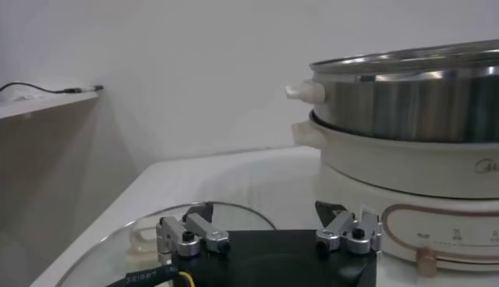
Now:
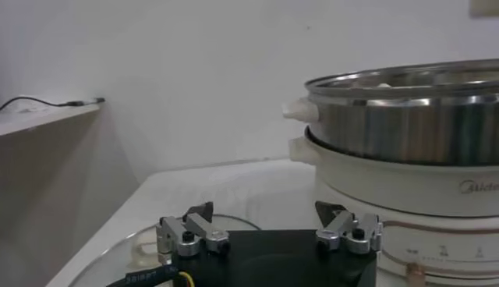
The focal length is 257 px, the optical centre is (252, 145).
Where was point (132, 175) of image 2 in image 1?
[131, 165]
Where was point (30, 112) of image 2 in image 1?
[25, 100]
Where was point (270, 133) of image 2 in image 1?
[272, 122]
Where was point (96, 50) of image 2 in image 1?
[93, 36]
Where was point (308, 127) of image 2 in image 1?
[313, 111]
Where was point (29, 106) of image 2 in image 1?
[25, 93]
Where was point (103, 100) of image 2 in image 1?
[101, 88]
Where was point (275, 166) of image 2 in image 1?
[277, 155]
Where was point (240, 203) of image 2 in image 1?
[242, 192]
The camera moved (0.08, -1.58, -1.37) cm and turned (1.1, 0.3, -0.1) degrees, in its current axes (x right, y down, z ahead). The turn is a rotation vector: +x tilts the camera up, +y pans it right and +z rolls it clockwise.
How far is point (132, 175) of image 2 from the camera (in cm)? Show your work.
In image 1: (131, 165)
Lens distortion: small
Corrected for the turn = (131, 165) rotated by (-1.1, -0.3, 0.1) degrees = (129, 170)
Parallax in y = 170 - 175 = -5 px, too small to triangulate
Depth ≈ 72.5 cm
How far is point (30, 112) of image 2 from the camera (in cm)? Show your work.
In image 1: (25, 100)
Lens distortion: small
Corrected for the turn = (25, 100) rotated by (-1.1, -0.3, 0.1) degrees = (23, 104)
Parallax in y = 104 - 112 = -8 px, too small to triangulate
Depth ≈ 57.4 cm
